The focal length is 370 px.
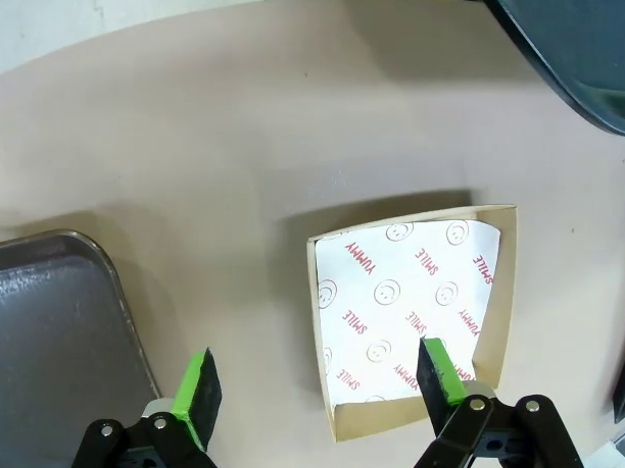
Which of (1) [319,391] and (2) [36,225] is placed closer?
(2) [36,225]

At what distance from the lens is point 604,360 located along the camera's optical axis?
0.32 m

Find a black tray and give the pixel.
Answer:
[574, 50]

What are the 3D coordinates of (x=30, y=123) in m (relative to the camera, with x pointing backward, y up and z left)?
(-0.166, 0.066, 0.166)

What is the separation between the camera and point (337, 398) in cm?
24.0

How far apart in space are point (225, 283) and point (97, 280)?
7.8 centimetres

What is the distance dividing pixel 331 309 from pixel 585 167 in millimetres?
238

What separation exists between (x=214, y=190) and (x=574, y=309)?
0.32m

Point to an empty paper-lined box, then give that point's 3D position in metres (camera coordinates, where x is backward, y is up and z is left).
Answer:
[411, 315], at (-0.236, -0.054, -0.066)

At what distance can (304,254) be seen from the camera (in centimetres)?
21.4

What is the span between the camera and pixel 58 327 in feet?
0.63

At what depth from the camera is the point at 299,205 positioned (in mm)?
207

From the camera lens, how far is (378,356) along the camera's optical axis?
240 millimetres

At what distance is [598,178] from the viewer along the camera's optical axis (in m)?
0.25

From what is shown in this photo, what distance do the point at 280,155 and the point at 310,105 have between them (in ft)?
0.11

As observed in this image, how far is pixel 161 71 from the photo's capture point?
177 mm

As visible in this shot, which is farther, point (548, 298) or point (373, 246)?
point (548, 298)

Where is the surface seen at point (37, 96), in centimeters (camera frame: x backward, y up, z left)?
(-16.3, 8.1, 16.1)

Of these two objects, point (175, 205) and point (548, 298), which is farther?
point (548, 298)
